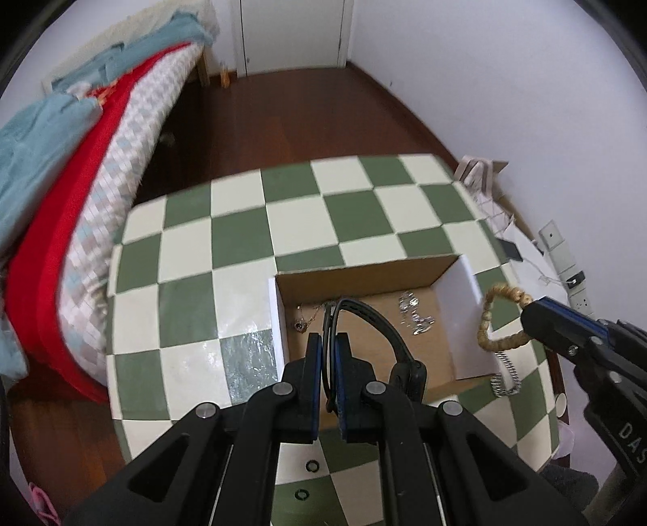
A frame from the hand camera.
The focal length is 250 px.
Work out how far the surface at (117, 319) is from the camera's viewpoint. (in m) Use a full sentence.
Along the camera's viewing axis, the surface at (117, 319) is 0.225 metres out.
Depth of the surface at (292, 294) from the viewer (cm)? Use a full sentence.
Relative to the camera, the surface at (292, 294) sits at a depth of 22.4 centimetres.
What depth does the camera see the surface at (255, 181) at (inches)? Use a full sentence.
The distance between the lens and the surface at (255, 181) is 12.8 inches.
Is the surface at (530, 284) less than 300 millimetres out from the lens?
No.
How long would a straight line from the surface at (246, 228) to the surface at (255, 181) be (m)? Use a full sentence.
The surface at (246, 228) and the surface at (255, 181) are 0.083 metres apart.
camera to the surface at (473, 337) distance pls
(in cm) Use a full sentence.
The surface at (473, 337) sits 20.1 centimetres from the camera.
